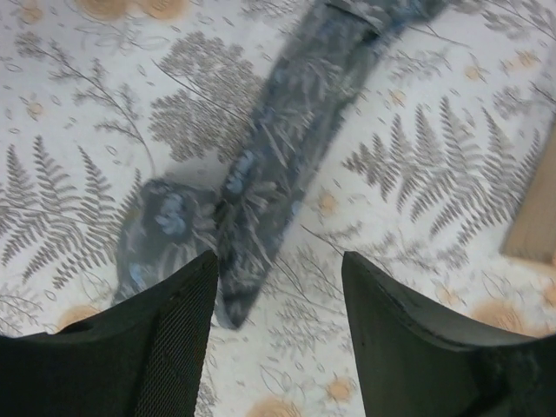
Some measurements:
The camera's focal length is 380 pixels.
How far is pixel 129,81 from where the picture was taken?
0.26 m.
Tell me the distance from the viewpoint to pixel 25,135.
0.26 m.
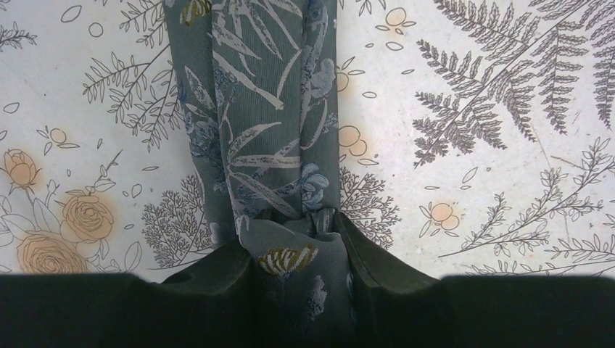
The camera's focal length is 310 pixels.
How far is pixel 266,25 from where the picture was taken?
0.12 m.
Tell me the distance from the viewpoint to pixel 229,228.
0.15 m.
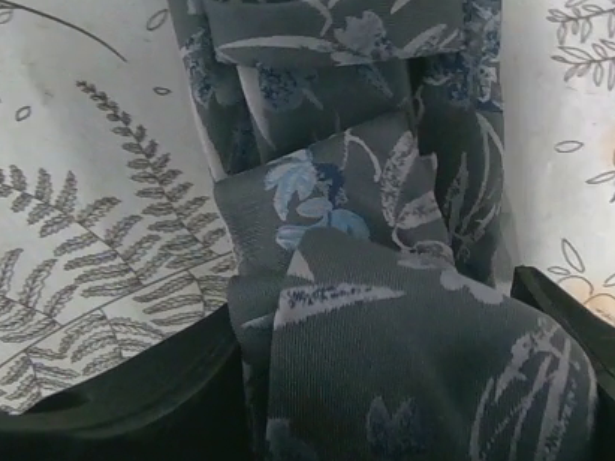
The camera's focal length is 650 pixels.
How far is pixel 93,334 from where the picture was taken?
0.17 m.
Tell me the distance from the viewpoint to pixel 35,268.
0.17 m.
